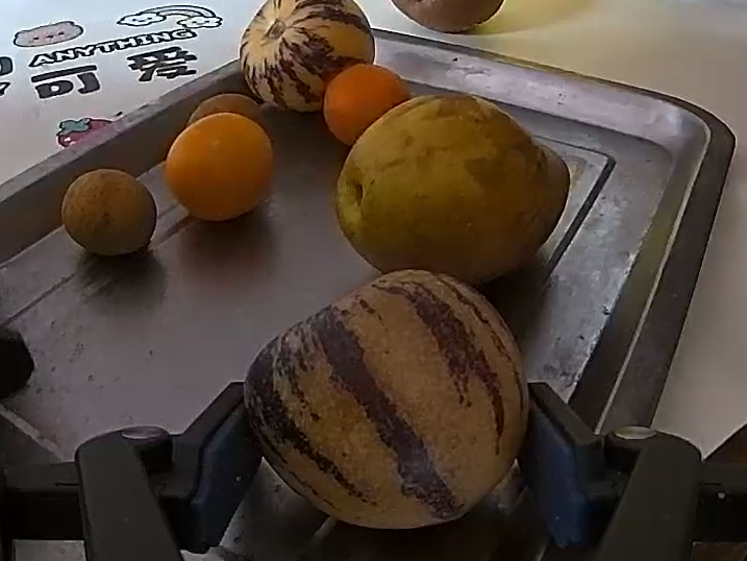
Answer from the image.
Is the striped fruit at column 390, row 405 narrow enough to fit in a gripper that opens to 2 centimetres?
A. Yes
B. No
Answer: B
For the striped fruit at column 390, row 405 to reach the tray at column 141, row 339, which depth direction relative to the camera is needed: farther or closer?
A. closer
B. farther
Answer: B
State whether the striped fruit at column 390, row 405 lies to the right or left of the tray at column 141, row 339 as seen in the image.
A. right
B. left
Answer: A
